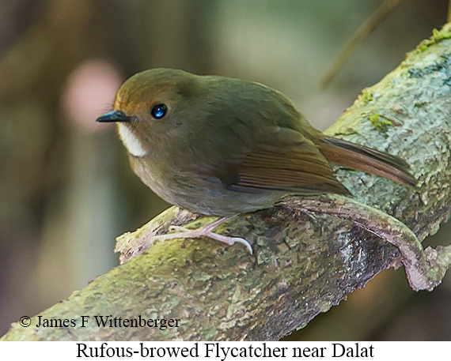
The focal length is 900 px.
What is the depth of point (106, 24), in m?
0.36
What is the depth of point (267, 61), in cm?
36.1
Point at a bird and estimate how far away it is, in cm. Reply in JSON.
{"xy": [229, 146], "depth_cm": 26.8}
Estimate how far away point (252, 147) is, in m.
0.27
